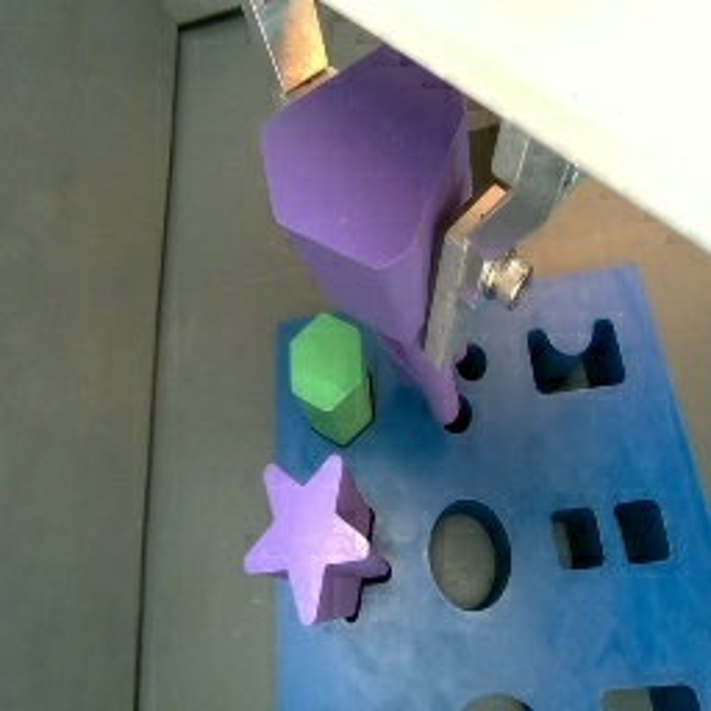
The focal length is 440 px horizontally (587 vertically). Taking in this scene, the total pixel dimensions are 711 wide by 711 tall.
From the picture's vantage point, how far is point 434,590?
23.0cm

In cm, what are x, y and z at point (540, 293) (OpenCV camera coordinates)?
(12.0, -3.1, 26.9)

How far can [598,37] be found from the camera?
2.47 inches

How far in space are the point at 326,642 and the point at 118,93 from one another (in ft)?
1.263

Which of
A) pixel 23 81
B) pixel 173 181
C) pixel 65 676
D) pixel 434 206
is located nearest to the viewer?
pixel 434 206

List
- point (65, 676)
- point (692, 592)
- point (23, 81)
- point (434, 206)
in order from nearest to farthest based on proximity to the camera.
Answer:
point (434, 206) < point (692, 592) < point (65, 676) < point (23, 81)

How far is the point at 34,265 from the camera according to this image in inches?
12.03

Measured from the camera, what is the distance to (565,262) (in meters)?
0.327

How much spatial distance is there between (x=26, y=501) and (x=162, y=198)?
216mm

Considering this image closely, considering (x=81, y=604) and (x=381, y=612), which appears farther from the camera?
(x=81, y=604)

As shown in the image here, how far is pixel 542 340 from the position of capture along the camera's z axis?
0.874ft

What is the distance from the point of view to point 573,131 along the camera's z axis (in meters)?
0.066

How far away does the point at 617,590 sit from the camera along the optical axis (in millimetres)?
217

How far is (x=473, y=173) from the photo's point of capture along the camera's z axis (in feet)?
1.102

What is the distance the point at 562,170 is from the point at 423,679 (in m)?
0.198

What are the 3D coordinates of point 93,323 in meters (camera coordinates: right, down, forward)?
(-0.189, -0.020, 0.322)

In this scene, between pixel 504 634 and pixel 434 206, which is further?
pixel 504 634

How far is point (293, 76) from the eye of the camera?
141 mm

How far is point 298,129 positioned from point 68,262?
27.1 centimetres

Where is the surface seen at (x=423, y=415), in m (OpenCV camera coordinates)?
(0.045, 0.025, 0.258)

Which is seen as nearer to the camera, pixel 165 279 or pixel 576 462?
pixel 576 462

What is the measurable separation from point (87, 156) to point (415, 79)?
331 mm

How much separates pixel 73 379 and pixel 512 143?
312 millimetres
